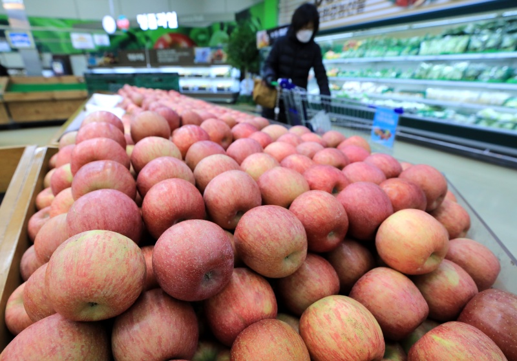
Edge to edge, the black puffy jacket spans 1.9 feet.
